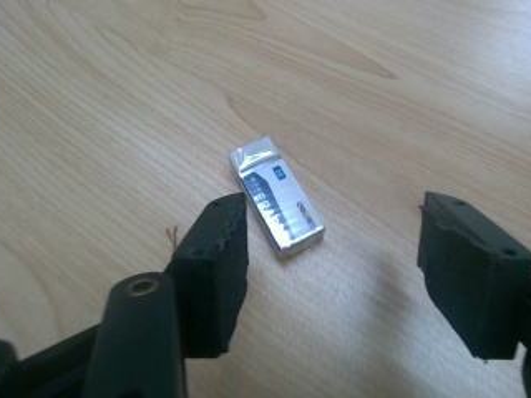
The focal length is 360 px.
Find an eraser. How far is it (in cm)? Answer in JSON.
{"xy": [276, 198], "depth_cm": 12.6}
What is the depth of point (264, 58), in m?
0.17
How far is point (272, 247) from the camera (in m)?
0.13
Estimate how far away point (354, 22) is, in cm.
17.9
